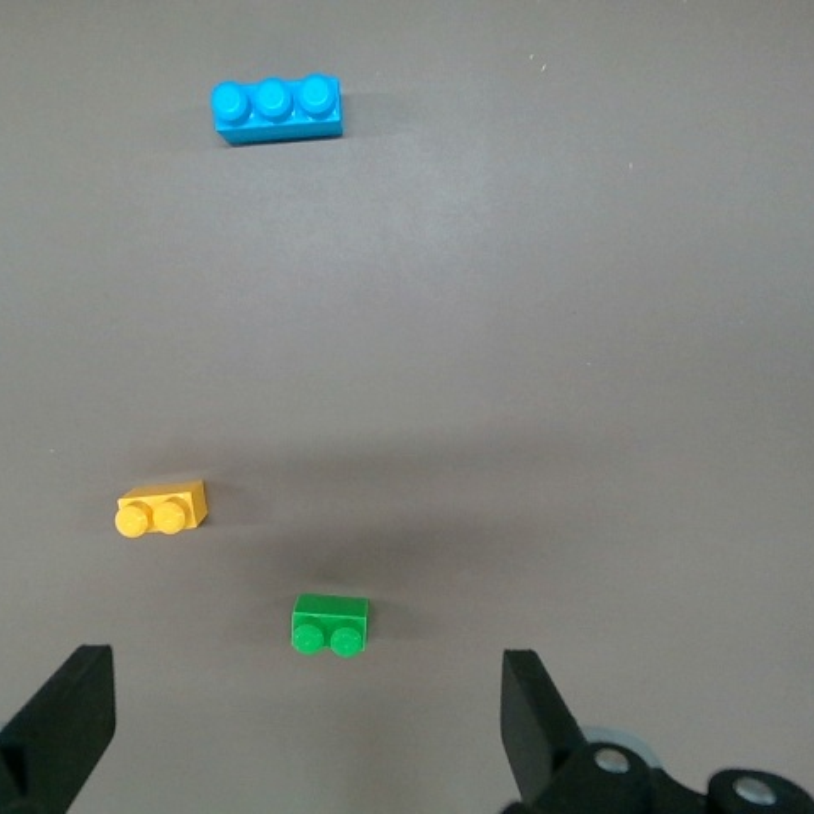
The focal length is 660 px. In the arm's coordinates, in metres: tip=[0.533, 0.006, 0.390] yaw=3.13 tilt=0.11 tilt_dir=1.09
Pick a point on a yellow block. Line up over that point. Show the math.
Yellow block: pixel (163, 507)
Going straight down, the gripper lands at: (364, 399)
Gap right in the image ≈ -0.159 m
Gap up in the image ≈ -0.076 m
Image right, in the arm's axes = (cos(yaw), sin(yaw)) = (cos(3.13), sin(3.13)) = (-1.000, 0.012)
Image up, in the arm's axes = (-sin(yaw), cos(yaw)) = (-0.012, -1.000)
Move = gap right × image right + gap up × image up = -0.159 × (-1.000, 0.012) + (-0.076) × (-0.012, -1.000) = (0.160, 0.074) m
Target = tip + move = (0.533, 0.006) + (0.160, 0.074) = (0.693, 0.080) m
Length of the move = √(0.160² + 0.074²) = 0.176 m
Lined up before moving (within 0.02 m)? 0.176 ≥ 0.02, so no
